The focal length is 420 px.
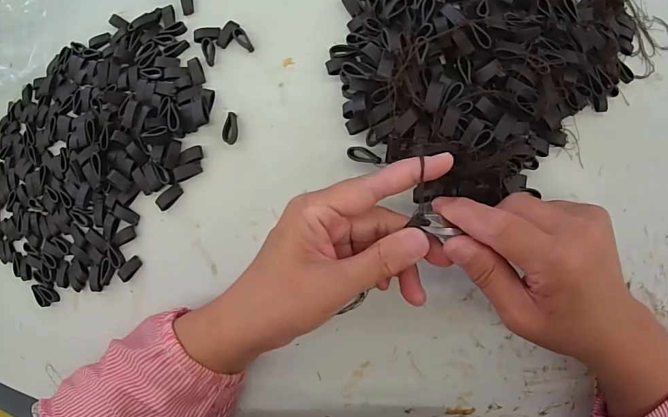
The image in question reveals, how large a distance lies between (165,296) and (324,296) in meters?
0.16

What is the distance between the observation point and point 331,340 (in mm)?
288

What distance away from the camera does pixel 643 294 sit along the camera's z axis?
0.27m

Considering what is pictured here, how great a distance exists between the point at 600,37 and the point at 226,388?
1.203 feet

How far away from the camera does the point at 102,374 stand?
0.736 feet

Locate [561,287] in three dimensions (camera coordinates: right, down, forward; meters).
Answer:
(0.110, 0.042, 0.183)

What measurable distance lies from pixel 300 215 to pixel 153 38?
22.0 cm

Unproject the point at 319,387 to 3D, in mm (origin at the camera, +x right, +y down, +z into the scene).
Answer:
(-12, 131, 286)

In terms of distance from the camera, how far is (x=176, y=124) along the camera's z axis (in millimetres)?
292

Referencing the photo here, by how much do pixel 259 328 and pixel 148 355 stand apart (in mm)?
75

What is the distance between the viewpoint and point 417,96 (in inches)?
10.69

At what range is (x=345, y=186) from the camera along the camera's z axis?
222mm

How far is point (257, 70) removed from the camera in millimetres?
311

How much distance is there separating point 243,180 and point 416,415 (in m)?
0.21

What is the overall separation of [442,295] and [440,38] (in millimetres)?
183

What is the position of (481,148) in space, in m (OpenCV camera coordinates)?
(0.095, -0.038, 0.258)

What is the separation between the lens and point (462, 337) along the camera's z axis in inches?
11.09

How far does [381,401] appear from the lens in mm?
282
